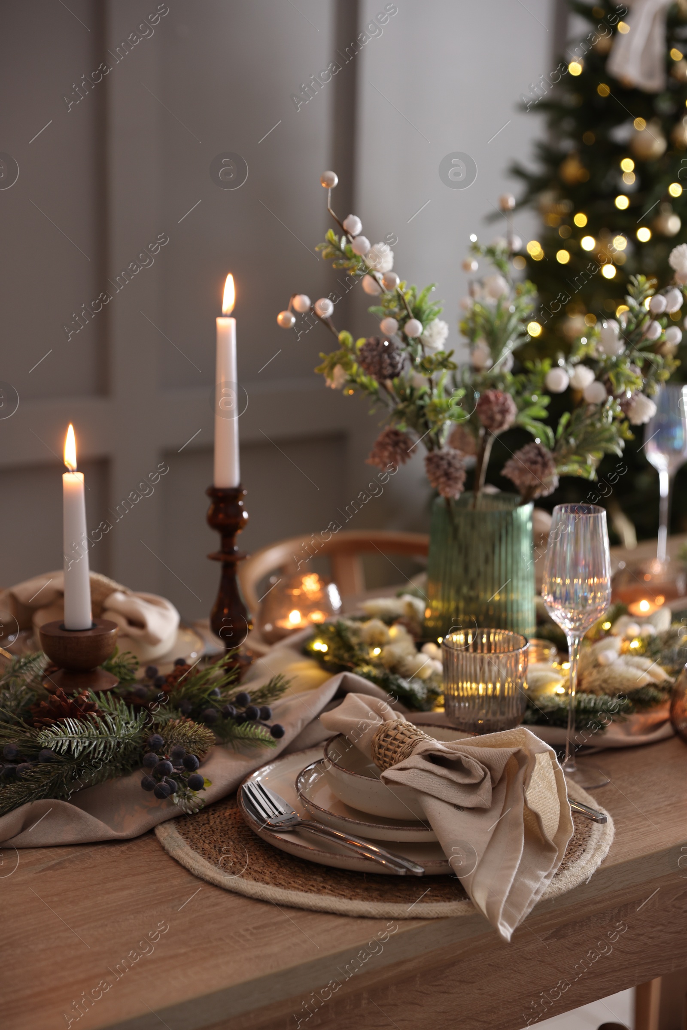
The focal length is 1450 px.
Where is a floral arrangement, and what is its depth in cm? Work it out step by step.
Pixel: (490, 367)
Opposite edges: (277, 320), (651, 401)
Span in the image = √((651 − 277)² + (401 − 320)²) = 383 px
Actual span ≈ 40.8 cm
Depth = focal length × actual span / span in the image = 1450 × 40.8 / 383 = 154.5 cm
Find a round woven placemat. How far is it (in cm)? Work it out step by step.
Pixel: (341, 887)
Opposite edges: (165, 850), (585, 878)
Span in the image = √((585 − 165)² + (878 − 850)²) = 421 px
Actual span ≈ 34.2 cm
Depth = focal length × actual span / span in the image = 1450 × 34.2 / 421 = 117.8 cm
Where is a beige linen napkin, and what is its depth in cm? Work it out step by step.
Pixel: (481, 806)
Opposite edges: (351, 693), (551, 876)
Span in the image = √((551 − 351)² + (876 − 693)²) = 271 px
Actual span ≈ 22.1 cm
Depth = focal length × actual span / span in the image = 1450 × 22.1 / 271 = 118.2 cm
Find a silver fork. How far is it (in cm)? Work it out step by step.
Pixel: (293, 822)
Opposite edges: (241, 789), (422, 876)
Span in the image = √((422 − 241)² + (876 − 789)²) = 201 px
Actual span ≈ 16.7 cm
Depth = focal length × actual span / span in the image = 1450 × 16.7 / 201 = 120.5 cm
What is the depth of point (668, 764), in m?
1.40
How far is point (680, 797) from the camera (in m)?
1.32
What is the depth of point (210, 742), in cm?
131.6
